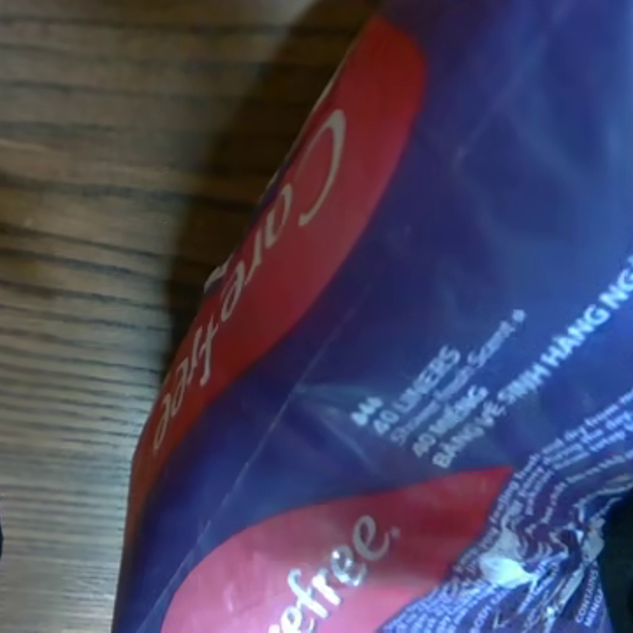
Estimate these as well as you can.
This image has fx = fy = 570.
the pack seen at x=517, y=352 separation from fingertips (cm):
5.3
